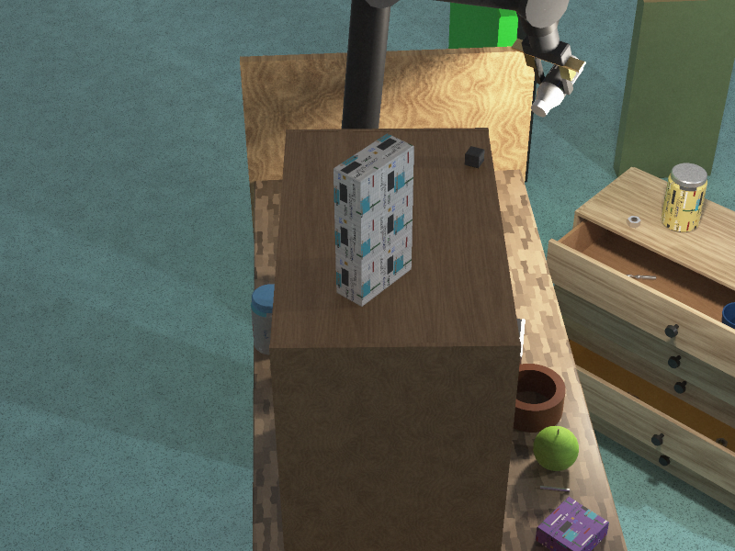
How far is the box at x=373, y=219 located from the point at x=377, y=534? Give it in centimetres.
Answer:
roughly 42 cm
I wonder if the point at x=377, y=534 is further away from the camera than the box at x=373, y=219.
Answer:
yes
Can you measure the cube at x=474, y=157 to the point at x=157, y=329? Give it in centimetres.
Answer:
roughly 204 cm
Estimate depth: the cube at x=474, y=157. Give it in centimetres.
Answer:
roughly 156 cm
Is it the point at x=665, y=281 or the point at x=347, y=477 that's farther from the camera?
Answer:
the point at x=665, y=281
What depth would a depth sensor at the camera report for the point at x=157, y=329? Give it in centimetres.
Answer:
roughly 345 cm
